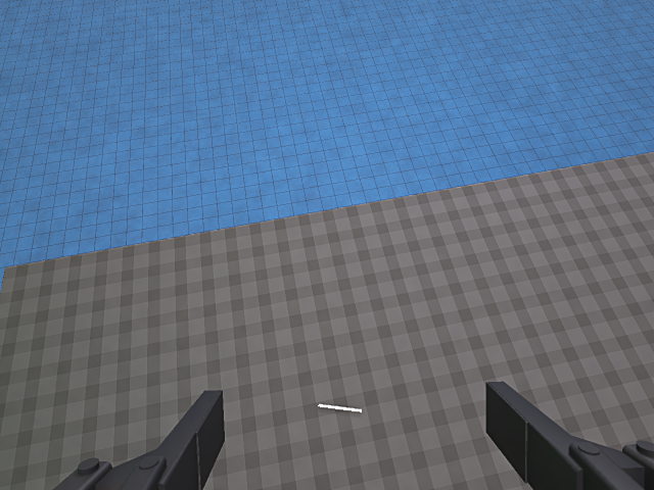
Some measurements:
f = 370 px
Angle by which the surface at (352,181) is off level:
0°
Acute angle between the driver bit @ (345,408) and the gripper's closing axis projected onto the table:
8°
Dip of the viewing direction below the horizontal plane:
64°
